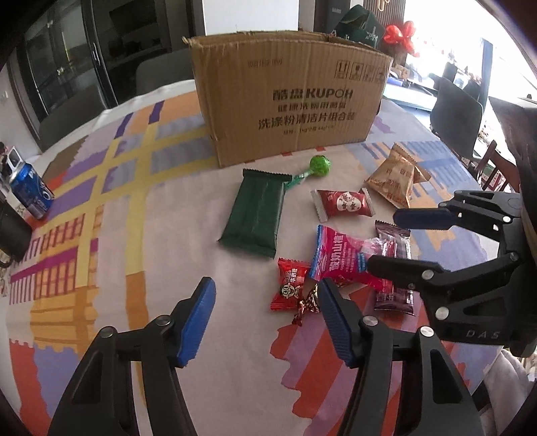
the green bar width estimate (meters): 0.046
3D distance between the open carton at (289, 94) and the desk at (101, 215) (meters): 0.271
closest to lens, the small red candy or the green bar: small red candy
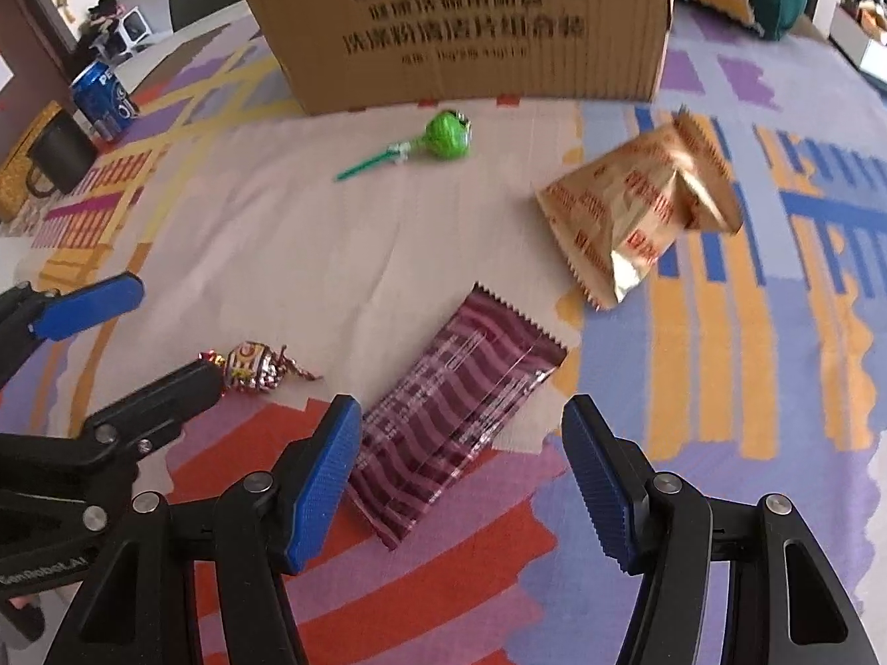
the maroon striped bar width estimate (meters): 0.039
